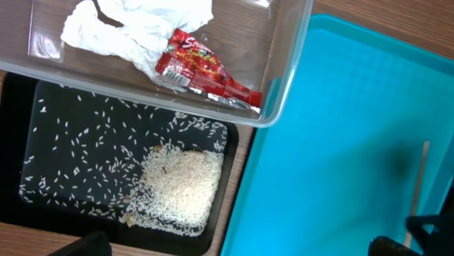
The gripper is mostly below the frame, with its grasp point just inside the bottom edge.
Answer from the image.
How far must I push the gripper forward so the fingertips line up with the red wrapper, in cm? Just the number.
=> 26.5
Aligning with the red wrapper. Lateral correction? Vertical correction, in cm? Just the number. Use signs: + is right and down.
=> [-6.0, -2.0]
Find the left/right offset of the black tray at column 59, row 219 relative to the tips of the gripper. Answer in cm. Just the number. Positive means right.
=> -24.0
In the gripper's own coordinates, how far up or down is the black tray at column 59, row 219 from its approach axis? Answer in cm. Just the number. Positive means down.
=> 16.6
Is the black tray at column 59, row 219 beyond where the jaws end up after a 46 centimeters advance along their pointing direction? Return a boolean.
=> False
